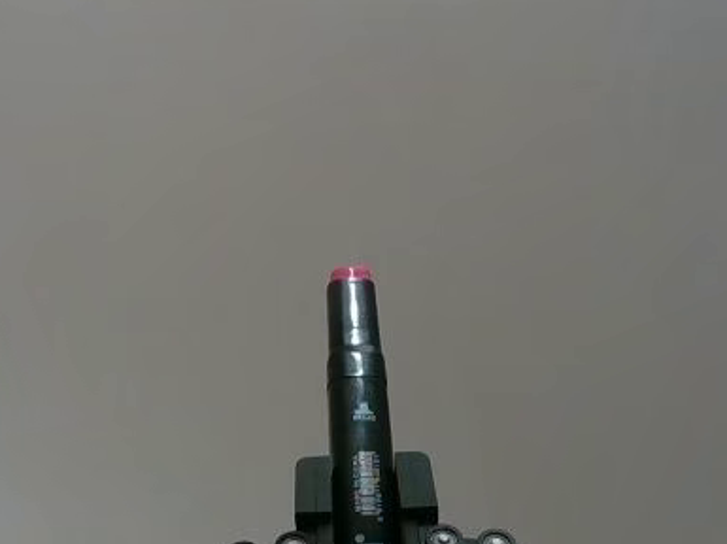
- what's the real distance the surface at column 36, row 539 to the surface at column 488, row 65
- About 33.3 cm apart.
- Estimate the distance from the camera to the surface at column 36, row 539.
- Roughly 39.4 cm.
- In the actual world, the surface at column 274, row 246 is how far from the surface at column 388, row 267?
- I'd say 5.5 cm.
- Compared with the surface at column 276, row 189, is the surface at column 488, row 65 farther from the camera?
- No
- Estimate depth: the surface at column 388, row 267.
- Estimated at 30.1 cm.
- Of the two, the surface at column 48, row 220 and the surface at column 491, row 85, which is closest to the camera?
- Should be the surface at column 491, row 85.
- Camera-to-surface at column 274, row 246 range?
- About 32.6 cm.
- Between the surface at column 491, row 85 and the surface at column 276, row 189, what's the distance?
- The distance is about 10.4 cm.
